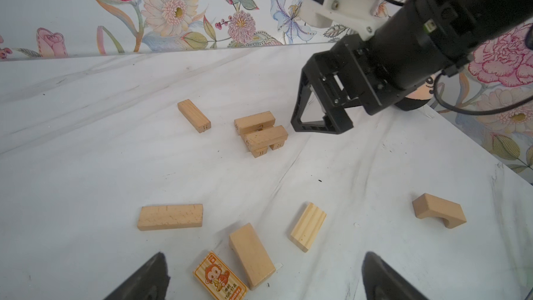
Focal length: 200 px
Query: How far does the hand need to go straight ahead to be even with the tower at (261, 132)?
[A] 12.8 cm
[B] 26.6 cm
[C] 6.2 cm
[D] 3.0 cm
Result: [B] 26.6 cm
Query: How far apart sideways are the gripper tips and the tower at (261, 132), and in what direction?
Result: Left: 0.3 cm
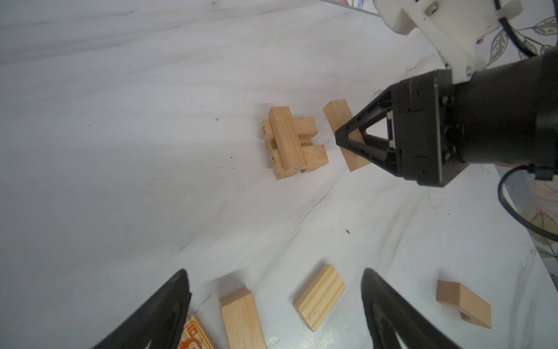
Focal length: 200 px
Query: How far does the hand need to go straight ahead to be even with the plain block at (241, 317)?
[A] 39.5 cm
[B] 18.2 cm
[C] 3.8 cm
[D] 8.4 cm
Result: [C] 3.8 cm
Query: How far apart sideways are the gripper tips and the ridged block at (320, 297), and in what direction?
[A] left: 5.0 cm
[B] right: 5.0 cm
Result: [B] right: 5.0 cm
